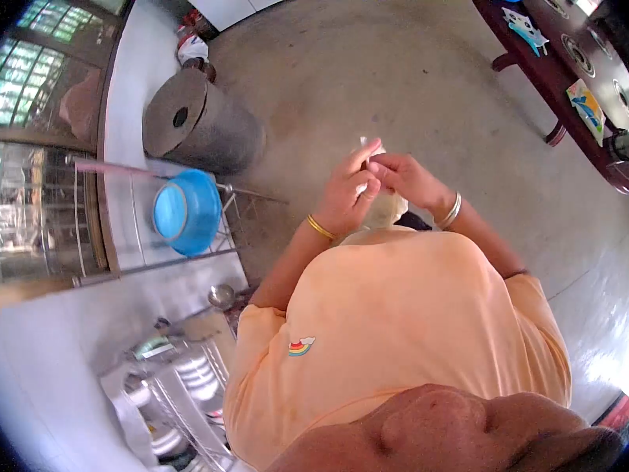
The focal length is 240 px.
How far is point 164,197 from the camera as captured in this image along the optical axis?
85.2cm

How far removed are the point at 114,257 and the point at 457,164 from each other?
1.781m

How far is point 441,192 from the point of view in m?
0.316

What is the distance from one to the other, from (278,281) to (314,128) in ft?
4.280

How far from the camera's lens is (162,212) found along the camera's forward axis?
861 mm

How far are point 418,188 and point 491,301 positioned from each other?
18.8 centimetres

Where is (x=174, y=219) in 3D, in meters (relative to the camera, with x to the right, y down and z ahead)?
(-0.558, -0.066, 0.842)

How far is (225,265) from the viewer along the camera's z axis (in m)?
1.468

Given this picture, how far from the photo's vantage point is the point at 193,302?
1.077 metres

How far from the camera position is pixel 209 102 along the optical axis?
880mm

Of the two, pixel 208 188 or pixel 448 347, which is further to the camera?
pixel 208 188

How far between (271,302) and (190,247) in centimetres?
70.8

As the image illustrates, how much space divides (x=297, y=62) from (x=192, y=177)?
4.036ft

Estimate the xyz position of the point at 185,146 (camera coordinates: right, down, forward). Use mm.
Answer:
(-564, -389, 893)

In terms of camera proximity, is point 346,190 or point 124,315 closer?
point 346,190

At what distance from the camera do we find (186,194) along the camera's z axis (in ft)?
2.759

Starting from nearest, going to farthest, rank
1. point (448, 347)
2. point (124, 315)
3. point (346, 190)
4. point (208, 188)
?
point (448, 347) → point (346, 190) → point (124, 315) → point (208, 188)

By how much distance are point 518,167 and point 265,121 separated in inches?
66.29

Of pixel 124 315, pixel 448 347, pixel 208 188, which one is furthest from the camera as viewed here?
pixel 208 188

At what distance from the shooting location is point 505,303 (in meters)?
0.185

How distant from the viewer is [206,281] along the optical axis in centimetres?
124.3

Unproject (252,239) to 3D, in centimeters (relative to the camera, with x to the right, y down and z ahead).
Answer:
(-40.9, 2.5, 155.4)

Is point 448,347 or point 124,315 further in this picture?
point 124,315
